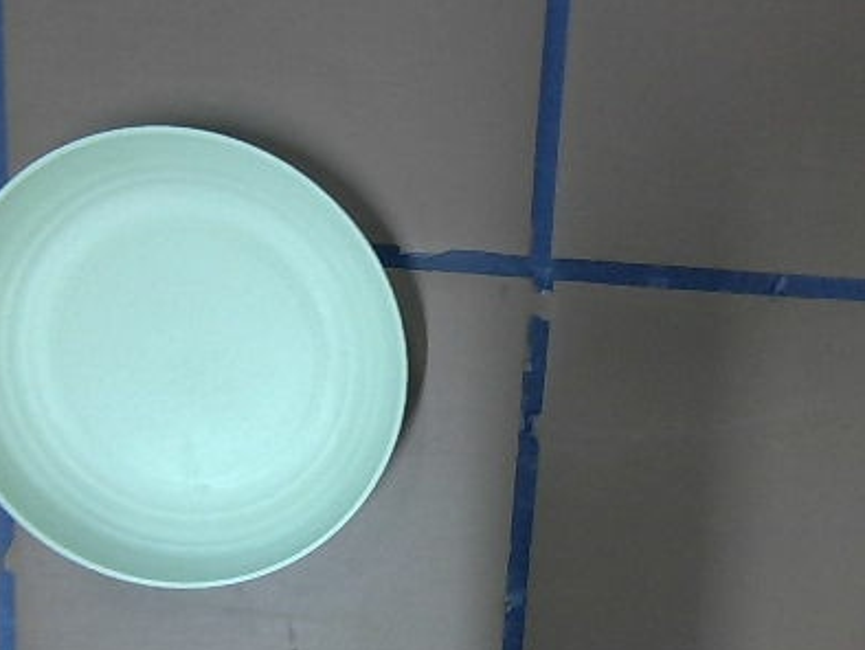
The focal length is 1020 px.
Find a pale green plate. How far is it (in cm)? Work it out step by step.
Location: (174, 345)
Endpoints: (172, 128), (172, 585)
Apparent span = 585 - 128 = 457 px
Actual span ≈ 19.8 cm
Depth = focal length * actual span / apparent span = 1020 * 19.8 / 457 = 44.2 cm
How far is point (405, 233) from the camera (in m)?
0.454
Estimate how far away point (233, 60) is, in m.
0.440
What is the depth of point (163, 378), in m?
0.462
